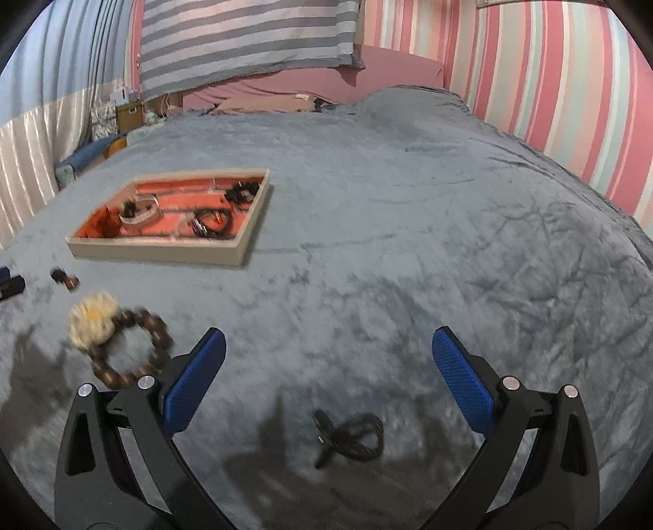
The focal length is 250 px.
(1) I'd like the distance from the camera to the spot at pixel x=484, y=305. Give it in cm.
Solution: 24.2
(2) How distant is the spot at pixel x=192, y=67 from the grey cover seen at x=408, y=203 (cm)?
Solution: 193.1
(3) Which sits closer to the camera, the grey cover seen at x=408, y=203 or the spot at pixel x=514, y=119, in this frame?
Solution: grey cover seen at x=408, y=203
(4) How far does the camera sit from the spot at pixel x=288, y=367 (cm)?
Solution: 19.6
(5) distance from camera to the spot at pixel x=152, y=323 (cm)?
Solution: 19.4
(6) How far is the spot at pixel x=172, y=230 from me, looking through this camera (cm)?
Solution: 33.6
